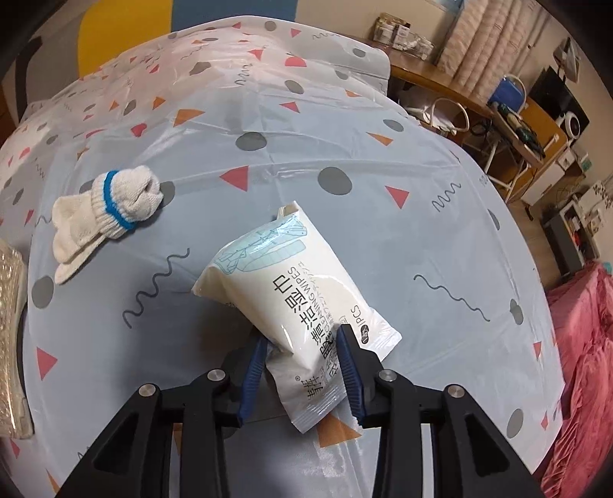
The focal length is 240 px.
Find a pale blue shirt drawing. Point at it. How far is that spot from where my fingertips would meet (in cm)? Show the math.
Where the fingertips would meet: at (302, 332), depth ≈ 12.9 cm
Pale blue shirt drawing: at (267, 246), depth ≈ 11.6 cm
Ahead = object depth - fingertip depth = 11.6 - 12.9 = -1.3 cm
Right of the fingertips ≈ -1.8 cm
Down from the fingertips ≈ -4.7 cm
Distance = √(ahead² + right² + down²) = √((-1.3)² + (-1.8)² + (-4.7)²) = 5.2 cm
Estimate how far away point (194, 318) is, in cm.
13.5
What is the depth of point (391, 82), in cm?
57.6
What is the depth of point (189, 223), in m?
0.162
